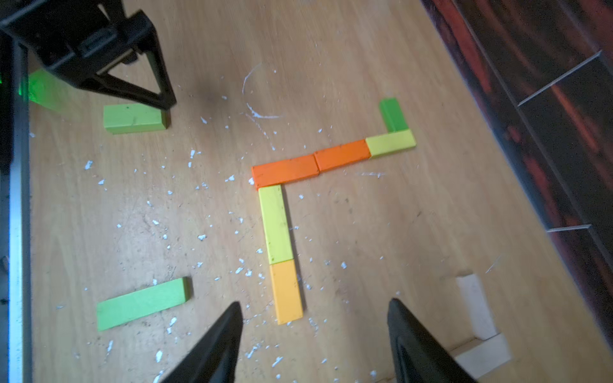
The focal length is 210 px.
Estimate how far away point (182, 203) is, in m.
0.26
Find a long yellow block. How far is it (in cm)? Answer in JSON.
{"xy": [276, 223], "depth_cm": 26.8}
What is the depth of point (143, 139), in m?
0.27
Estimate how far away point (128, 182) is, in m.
0.26
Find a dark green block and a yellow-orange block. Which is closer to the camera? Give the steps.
Dark green block: pixel (392, 114), depth: about 36.8 cm
Yellow-orange block: pixel (287, 291), depth: about 24.8 cm
Depths: 24.8 < 36.8
Closer to the camera: yellow-orange block
